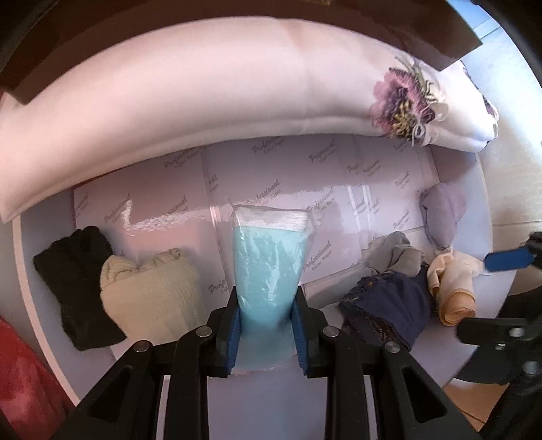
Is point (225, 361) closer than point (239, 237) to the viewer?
Yes

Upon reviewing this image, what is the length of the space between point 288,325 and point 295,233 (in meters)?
0.051

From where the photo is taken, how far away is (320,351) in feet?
0.218

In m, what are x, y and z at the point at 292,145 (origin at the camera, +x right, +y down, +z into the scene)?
(0.030, -0.104, 0.233)

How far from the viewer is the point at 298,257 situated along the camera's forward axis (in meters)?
0.093

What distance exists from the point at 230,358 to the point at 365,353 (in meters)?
0.051

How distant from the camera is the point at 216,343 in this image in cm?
6.8

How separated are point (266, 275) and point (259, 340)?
41mm

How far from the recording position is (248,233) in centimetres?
9.0

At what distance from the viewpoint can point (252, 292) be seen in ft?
0.308

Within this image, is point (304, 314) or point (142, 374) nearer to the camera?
point (142, 374)

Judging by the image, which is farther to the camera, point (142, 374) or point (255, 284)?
point (255, 284)

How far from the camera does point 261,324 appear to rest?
0.098m

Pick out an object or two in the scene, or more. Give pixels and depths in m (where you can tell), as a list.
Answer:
- blue bagged cloth [268, 257]: 0.092 m
- grey cloth [395, 256]
- black folded cloth [73, 284]
- navy lace-edged garment [390, 305]
- lilac tray [265, 403]

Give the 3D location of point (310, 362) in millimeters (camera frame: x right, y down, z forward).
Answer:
(15, 45, 61)

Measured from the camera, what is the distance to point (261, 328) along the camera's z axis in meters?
0.099

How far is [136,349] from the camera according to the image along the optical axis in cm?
5.7

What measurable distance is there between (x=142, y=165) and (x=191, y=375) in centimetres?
21.9
